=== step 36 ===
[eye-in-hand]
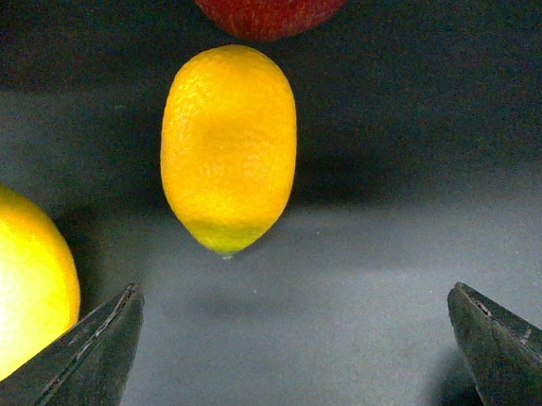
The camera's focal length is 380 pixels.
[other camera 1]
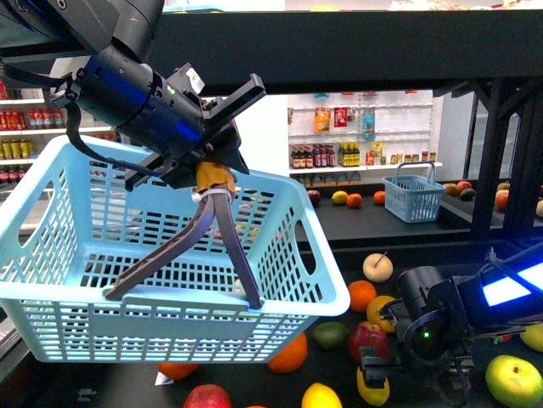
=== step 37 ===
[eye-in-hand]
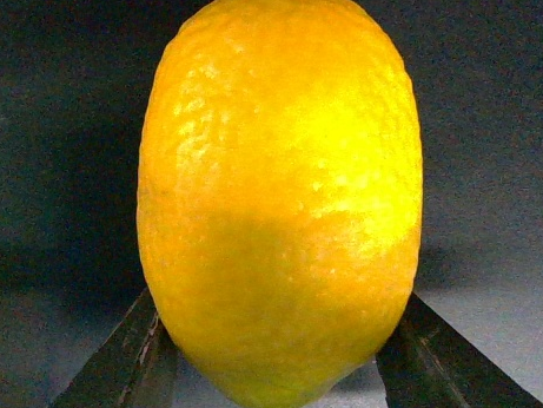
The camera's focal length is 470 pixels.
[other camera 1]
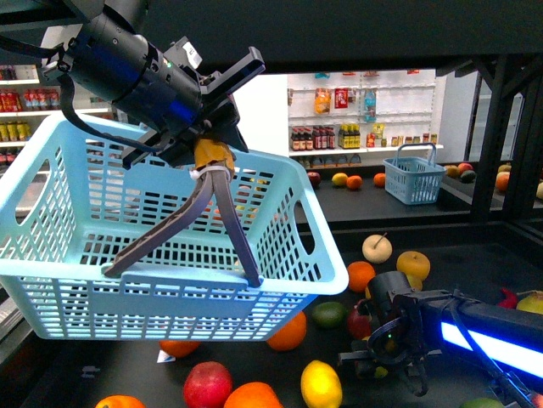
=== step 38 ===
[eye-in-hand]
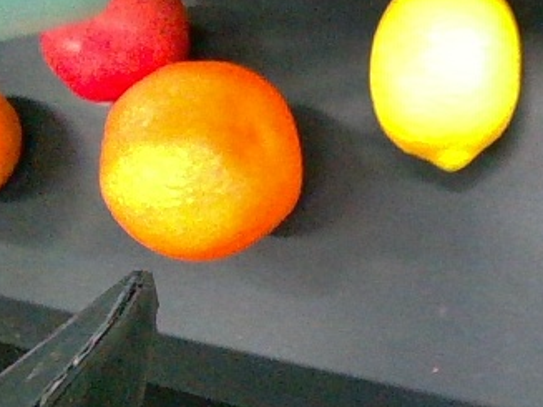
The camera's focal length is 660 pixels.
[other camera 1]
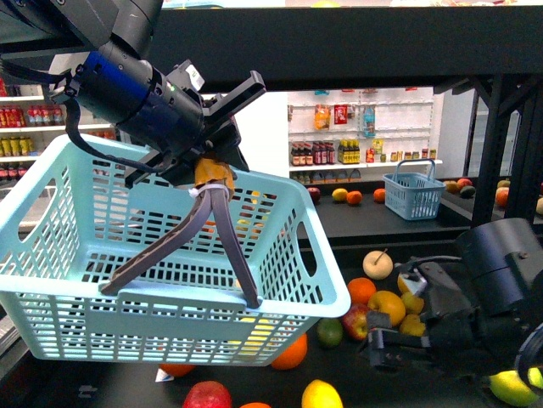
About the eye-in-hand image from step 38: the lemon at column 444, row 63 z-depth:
10.2 inches.
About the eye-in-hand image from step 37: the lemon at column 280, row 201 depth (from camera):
2.6 inches.
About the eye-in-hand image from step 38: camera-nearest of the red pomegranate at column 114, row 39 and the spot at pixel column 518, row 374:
The spot at pixel column 518, row 374.
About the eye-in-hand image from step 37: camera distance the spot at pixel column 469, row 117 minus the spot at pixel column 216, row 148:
1.9 inches.
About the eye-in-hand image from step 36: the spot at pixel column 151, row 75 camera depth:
6.6 inches.
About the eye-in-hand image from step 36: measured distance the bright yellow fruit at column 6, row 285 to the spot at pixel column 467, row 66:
7.9 inches.
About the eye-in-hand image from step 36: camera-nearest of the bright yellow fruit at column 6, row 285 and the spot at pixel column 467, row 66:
The bright yellow fruit at column 6, row 285.
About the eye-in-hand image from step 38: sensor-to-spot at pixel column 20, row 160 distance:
17.5 inches.
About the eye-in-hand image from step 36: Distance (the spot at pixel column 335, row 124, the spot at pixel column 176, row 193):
3.1 inches.
